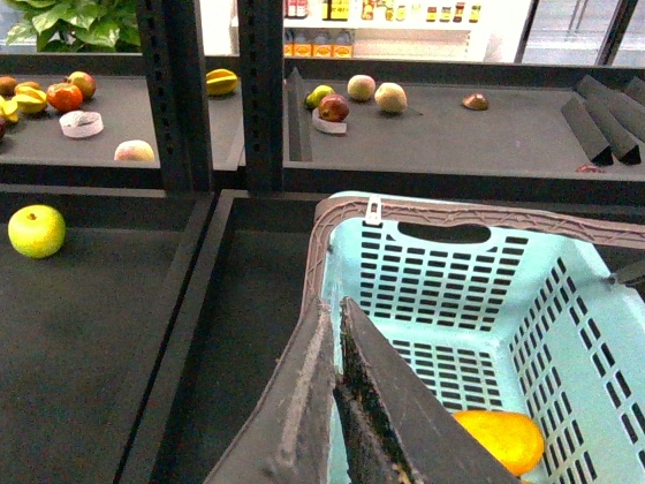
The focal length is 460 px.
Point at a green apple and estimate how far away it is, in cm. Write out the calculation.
Location: (37, 232)
Opposite edges: (36, 204), (36, 258)
Apparent span = 258 - 204 = 54 px
Real span ≈ 8.9 cm
Depth = focal length · real span / apparent span = 460 · 8.9 / 54 = 75.8 cm
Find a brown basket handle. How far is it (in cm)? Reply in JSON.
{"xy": [475, 217], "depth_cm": 33.0}
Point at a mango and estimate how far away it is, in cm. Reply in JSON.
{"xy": [501, 438], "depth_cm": 43.6}
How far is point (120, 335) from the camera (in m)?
0.62
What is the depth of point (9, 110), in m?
1.19
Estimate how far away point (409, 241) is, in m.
0.55
